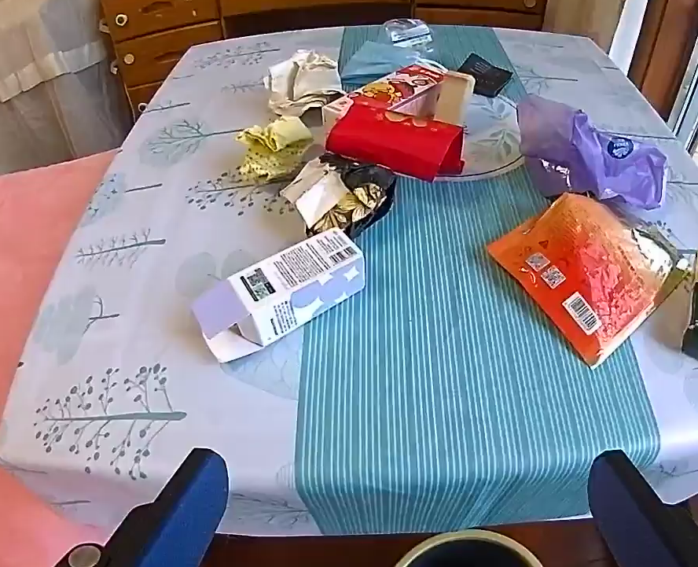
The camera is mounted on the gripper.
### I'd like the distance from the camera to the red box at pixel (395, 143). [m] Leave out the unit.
0.368

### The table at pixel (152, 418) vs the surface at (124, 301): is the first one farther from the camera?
Nope

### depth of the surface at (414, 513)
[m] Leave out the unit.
0.286

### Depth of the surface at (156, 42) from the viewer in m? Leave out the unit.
1.166

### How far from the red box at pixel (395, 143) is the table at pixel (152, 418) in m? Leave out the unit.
0.269

